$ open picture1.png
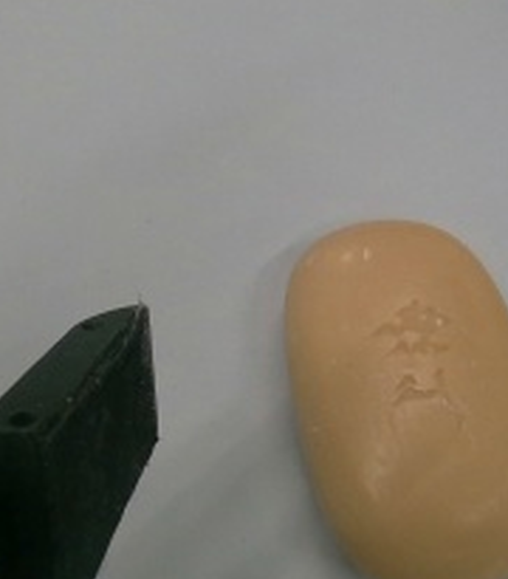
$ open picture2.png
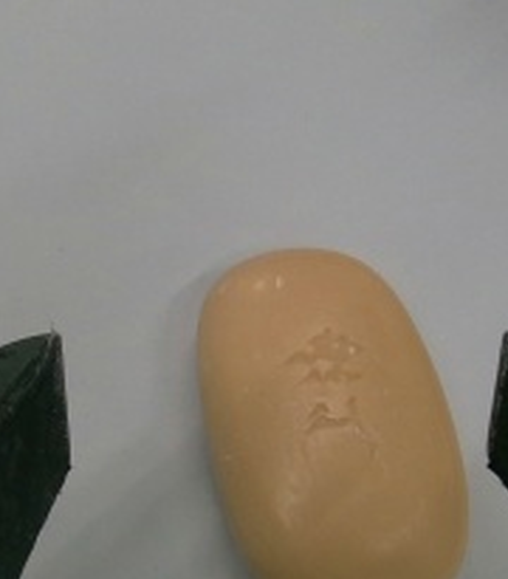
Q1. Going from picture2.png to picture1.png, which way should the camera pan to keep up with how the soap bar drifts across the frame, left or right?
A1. Right.

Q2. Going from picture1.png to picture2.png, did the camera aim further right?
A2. Yes.

